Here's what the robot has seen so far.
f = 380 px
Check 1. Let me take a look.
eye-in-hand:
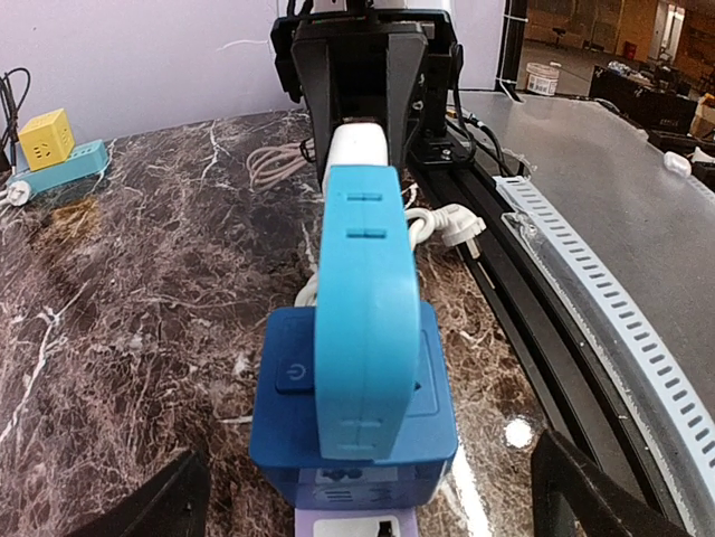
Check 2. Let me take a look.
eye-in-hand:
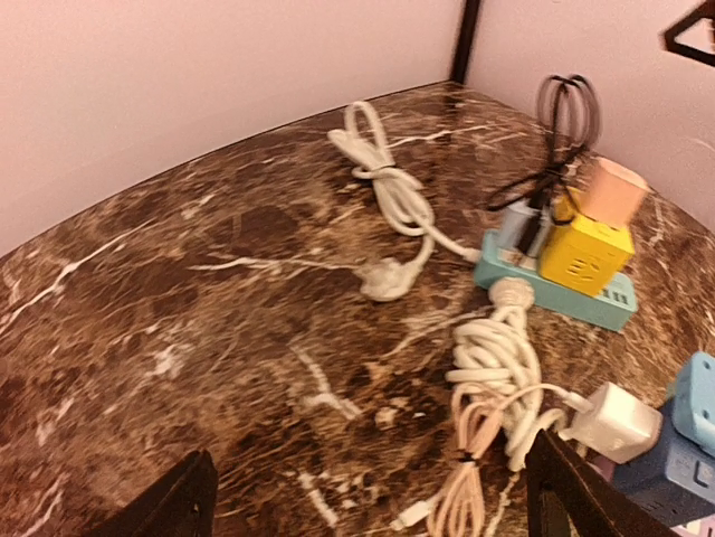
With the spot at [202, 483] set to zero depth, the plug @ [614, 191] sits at 16 centimetres.
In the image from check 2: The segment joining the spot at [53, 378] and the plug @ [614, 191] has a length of 45 centimetres.
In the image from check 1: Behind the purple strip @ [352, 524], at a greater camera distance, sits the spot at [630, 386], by 6 centimetres.
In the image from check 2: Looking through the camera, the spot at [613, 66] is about 51 centimetres away.
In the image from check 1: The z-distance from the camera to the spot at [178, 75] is 55 centimetres.
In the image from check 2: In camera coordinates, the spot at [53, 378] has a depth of 23 centimetres.
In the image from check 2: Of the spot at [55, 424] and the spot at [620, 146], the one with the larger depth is the spot at [620, 146].
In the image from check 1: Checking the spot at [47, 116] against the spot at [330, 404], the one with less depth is the spot at [330, 404].
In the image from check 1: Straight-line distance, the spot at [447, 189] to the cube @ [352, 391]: 34 centimetres.
